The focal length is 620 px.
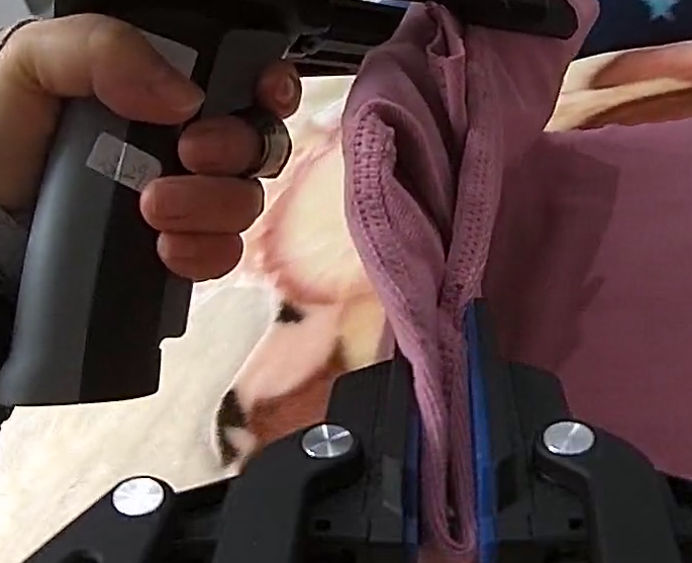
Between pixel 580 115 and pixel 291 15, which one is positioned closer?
pixel 291 15

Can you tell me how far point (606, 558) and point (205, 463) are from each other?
27.4 centimetres

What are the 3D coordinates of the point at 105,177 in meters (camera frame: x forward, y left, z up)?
(0.151, 0.063, 0.024)

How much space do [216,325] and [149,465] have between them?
4.19 inches

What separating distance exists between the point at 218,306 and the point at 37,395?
10.60 inches

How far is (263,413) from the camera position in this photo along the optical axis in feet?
1.031

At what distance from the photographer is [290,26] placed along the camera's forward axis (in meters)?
0.154

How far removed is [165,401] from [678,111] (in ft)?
1.189

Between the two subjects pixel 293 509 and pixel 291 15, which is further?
pixel 291 15

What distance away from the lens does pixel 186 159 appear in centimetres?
15.7

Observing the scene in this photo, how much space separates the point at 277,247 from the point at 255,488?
355mm

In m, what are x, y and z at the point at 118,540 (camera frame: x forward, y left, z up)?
(0.072, 0.030, -0.034)

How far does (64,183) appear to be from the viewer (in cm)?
15.0

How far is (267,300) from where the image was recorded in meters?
0.387

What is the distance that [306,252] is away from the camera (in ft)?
1.328

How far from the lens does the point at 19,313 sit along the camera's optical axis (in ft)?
0.500

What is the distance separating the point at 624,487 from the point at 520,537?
0.015 m

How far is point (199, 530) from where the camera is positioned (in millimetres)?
80

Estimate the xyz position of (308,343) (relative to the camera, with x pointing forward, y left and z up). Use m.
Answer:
(0.338, 0.021, -0.034)

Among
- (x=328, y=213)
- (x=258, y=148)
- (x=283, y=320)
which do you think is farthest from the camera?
(x=328, y=213)

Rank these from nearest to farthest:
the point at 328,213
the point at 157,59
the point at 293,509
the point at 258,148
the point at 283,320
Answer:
the point at 293,509 < the point at 157,59 < the point at 258,148 < the point at 283,320 < the point at 328,213

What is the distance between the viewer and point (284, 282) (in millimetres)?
392

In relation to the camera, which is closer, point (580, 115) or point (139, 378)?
point (139, 378)
